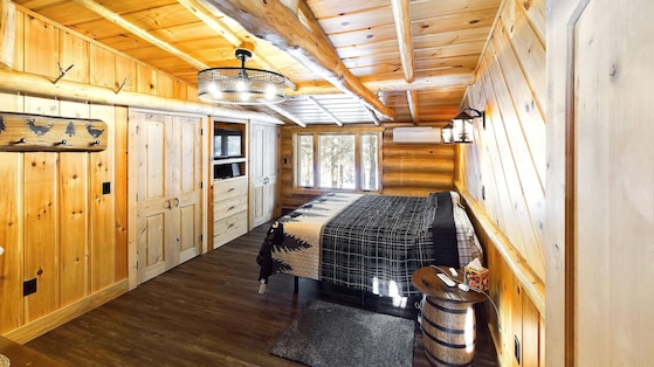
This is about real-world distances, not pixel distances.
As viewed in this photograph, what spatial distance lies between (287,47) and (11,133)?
2167mm

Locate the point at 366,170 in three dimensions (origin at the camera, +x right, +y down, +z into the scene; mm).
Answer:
(778, -255, 6243)

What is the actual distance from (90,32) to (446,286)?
3.61 metres

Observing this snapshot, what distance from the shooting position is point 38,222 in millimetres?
2612

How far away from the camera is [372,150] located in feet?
20.3

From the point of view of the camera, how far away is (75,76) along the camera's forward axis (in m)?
2.83

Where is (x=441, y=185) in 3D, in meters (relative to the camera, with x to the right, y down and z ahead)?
(2.06, 0.04, 5.72)

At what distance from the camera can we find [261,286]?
3.17 meters

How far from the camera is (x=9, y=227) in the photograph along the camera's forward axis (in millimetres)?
2421

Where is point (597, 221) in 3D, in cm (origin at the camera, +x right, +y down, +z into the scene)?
(51, 7, 60)

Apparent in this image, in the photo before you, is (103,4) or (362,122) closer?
(103,4)

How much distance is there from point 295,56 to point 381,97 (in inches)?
104

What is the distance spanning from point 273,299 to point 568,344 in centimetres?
282

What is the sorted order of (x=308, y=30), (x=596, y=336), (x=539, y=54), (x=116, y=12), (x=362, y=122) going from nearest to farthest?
(x=596, y=336) < (x=539, y=54) < (x=308, y=30) < (x=116, y=12) < (x=362, y=122)

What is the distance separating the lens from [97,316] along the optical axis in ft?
9.38

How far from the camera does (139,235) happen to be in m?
3.56

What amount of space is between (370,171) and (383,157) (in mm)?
377

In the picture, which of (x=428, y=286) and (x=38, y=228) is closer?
(x=428, y=286)

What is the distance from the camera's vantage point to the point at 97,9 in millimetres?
2455

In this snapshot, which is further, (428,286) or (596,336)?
(428,286)

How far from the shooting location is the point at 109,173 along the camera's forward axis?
3.20 metres

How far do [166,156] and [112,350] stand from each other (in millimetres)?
2239

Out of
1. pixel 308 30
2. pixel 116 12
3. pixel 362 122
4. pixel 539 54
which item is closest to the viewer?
pixel 539 54
